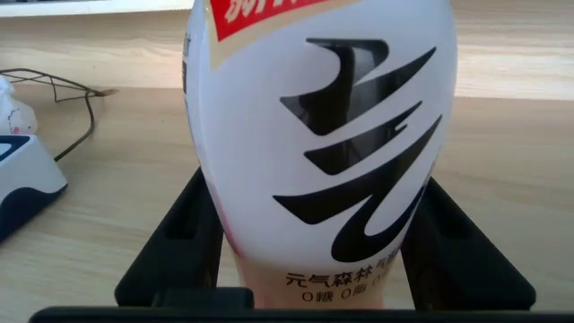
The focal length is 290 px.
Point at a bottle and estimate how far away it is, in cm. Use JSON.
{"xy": [319, 76], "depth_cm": 5.7}
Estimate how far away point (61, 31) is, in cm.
63.0
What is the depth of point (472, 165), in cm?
33.2
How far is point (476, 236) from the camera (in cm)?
7.9
